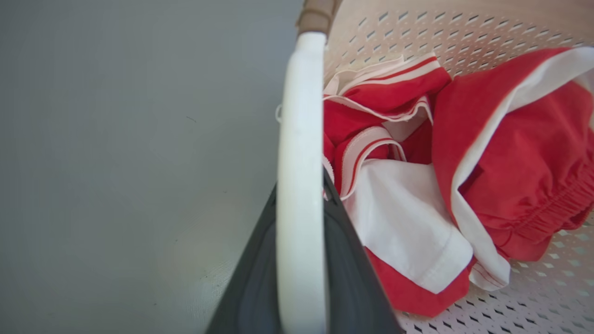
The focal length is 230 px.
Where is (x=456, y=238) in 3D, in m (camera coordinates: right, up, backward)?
(0.103, -0.050, -0.142)

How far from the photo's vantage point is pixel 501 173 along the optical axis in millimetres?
133

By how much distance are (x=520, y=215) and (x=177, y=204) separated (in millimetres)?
313

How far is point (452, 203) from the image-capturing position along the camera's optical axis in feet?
0.447

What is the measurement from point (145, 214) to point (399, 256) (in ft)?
0.896

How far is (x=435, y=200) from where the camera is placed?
0.149 m

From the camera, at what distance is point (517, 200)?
13.3 centimetres

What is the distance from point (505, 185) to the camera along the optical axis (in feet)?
0.438

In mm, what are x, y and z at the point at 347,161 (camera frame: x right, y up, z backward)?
(34, -1, -150)

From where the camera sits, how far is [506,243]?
0.495 ft

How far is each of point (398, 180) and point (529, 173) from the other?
0.244ft

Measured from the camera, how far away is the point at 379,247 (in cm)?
15.7

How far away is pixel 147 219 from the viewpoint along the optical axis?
10.45 inches

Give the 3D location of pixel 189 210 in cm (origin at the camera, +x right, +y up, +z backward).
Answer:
(-12.7, -6.0, -26.8)

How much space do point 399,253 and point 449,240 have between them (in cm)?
3.2

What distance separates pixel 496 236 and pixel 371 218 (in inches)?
3.45

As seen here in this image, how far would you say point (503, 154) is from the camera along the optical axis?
132 millimetres
